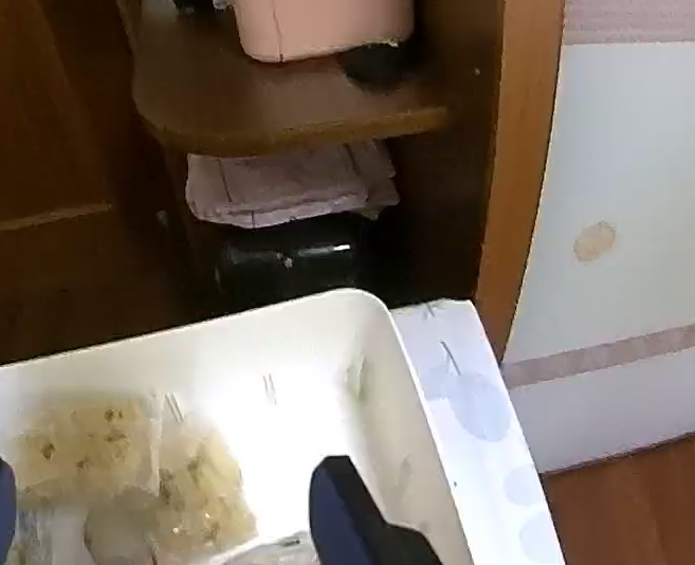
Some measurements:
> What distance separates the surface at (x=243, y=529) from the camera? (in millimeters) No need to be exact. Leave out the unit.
317
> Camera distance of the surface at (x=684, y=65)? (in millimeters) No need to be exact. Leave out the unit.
493
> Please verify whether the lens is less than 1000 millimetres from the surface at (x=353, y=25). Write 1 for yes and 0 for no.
1
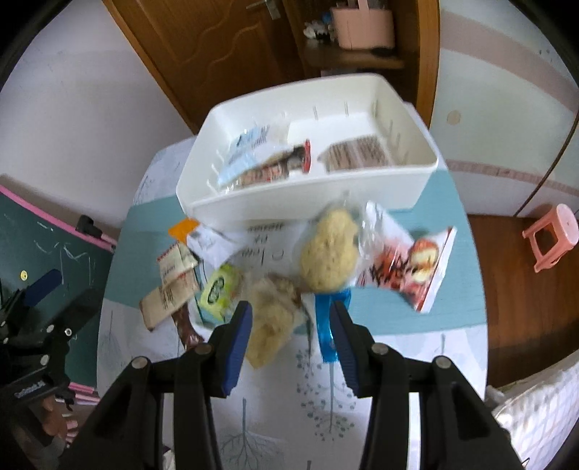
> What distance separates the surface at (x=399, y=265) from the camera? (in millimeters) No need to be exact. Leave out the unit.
186
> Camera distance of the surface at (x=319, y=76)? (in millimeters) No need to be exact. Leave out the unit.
875
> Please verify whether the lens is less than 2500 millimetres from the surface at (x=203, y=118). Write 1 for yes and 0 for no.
1
